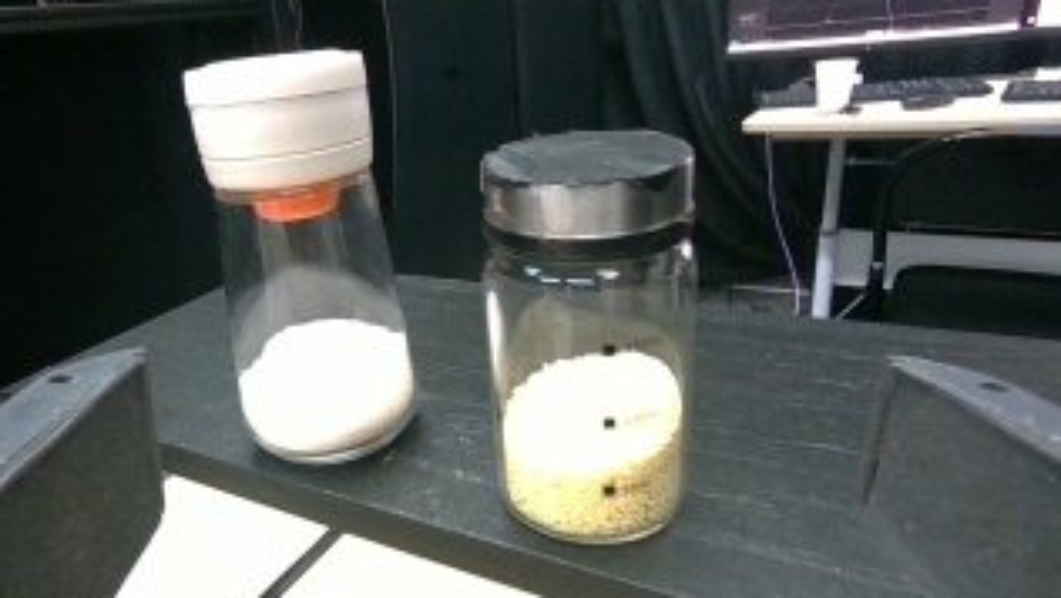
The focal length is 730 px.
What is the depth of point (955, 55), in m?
1.632
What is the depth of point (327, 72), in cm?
21.7
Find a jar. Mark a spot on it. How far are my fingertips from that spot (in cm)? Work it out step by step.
Where the fingertips would meet: pixel (496, 367), depth: about 11.2 cm
Jar: pixel (589, 267), depth: about 17.6 cm
Forward = object depth - fingertip depth = 17.6 - 11.2 = 6.4 cm
Right of the fingertips: about 2.8 cm
Down from the fingertips: about -2.0 cm
Total distance = sqrt(forward^2 + right^2 + down^2) = sqrt(6.4^2 + 2.8^2 + (-2.0)^2) = 7.3 cm
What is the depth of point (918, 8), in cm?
158.0
